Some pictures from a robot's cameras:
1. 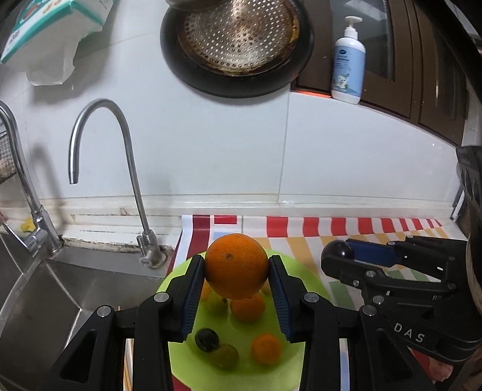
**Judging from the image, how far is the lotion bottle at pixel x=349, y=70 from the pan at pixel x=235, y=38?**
20.9 cm.

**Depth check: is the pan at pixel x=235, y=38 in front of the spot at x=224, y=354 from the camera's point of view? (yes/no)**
No.

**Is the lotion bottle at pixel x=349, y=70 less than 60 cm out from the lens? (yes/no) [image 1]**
Yes.

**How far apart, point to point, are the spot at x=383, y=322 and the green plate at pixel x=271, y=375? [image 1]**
15.6 cm.

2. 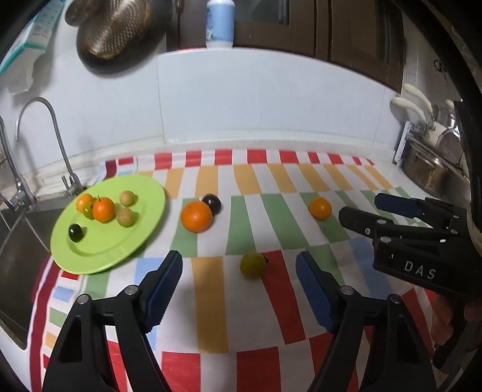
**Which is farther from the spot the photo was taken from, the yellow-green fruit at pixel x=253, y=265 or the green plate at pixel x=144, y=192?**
The green plate.

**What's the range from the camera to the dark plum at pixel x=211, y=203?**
25.3 cm.

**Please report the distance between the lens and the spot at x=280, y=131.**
40.4 cm.

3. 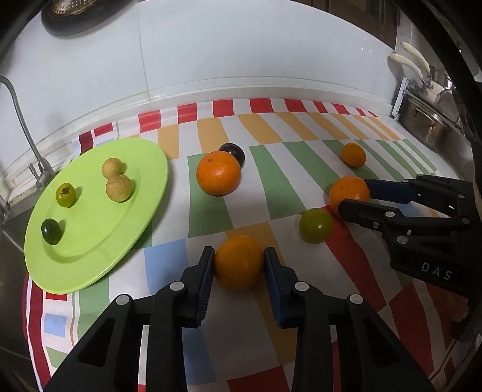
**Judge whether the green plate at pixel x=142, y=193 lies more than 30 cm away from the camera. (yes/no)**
No.

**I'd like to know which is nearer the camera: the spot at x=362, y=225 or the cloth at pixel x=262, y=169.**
The spot at x=362, y=225.

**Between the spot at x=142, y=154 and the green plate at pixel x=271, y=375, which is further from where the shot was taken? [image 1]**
The spot at x=142, y=154.

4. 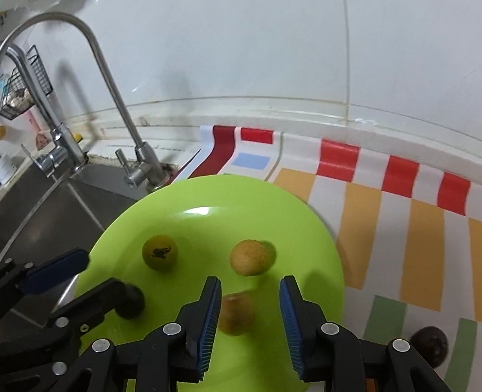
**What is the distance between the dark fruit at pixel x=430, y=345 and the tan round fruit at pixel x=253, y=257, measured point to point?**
13.3 cm.

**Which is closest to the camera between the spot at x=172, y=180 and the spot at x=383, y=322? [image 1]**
The spot at x=383, y=322.

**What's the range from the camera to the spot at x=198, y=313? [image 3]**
6.6 cm.

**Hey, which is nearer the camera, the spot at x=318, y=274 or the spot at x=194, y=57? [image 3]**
The spot at x=318, y=274.

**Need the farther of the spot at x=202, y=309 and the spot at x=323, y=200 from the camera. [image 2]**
The spot at x=323, y=200.

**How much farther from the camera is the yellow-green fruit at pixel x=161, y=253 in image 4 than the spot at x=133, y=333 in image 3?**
12.3 cm.

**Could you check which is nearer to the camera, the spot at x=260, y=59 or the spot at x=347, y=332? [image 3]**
The spot at x=347, y=332.

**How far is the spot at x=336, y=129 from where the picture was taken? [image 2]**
41.2 cm.

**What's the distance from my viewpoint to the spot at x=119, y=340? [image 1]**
5.3 cm.

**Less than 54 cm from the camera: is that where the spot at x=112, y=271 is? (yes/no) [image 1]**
Yes.

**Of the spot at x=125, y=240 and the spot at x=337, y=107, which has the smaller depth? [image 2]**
The spot at x=125, y=240.

